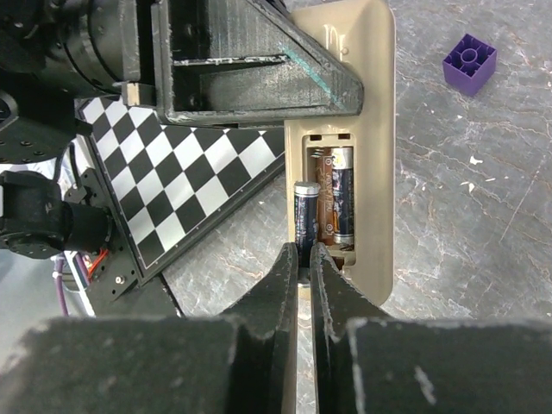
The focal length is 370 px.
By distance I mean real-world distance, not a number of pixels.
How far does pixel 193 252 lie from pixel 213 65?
33.5 cm

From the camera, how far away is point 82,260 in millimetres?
551

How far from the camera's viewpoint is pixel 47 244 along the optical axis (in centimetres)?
43.8

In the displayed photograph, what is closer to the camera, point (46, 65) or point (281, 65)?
point (281, 65)

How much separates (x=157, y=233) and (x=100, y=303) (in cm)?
13.7

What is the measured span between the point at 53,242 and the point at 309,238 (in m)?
0.41

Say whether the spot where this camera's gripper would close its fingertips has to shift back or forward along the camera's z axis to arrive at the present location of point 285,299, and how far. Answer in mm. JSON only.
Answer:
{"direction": "back", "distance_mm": 60}

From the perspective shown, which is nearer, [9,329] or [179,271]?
[179,271]

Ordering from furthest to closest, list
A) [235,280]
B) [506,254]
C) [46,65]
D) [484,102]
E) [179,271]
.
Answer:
[179,271]
[235,280]
[484,102]
[506,254]
[46,65]

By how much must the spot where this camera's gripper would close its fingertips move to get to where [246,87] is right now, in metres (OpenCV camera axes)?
(-0.024, -0.068, 0.012)

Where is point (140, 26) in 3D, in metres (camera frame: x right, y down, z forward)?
(-0.057, -0.077, 0.163)

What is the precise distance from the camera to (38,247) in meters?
0.44

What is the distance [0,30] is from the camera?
0.19 metres

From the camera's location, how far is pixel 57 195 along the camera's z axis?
451 mm

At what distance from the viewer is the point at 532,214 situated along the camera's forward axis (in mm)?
299

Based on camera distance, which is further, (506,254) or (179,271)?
(179,271)

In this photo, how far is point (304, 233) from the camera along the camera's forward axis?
0.469ft

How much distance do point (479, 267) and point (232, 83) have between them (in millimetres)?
269

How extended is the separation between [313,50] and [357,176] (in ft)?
0.17

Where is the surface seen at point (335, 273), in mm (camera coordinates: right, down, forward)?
(17, 19, 107)

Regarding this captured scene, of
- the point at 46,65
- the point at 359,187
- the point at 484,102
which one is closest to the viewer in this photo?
the point at 359,187

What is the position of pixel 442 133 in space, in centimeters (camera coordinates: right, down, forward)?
(16.2, -7.1, 34.7)

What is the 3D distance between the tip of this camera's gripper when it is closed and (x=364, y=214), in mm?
29

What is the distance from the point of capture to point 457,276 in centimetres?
31.9

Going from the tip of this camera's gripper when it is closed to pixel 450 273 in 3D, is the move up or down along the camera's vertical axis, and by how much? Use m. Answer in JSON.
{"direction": "down", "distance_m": 0.043}

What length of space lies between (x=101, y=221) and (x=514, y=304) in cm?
48.2

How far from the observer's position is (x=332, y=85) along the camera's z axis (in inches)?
5.61
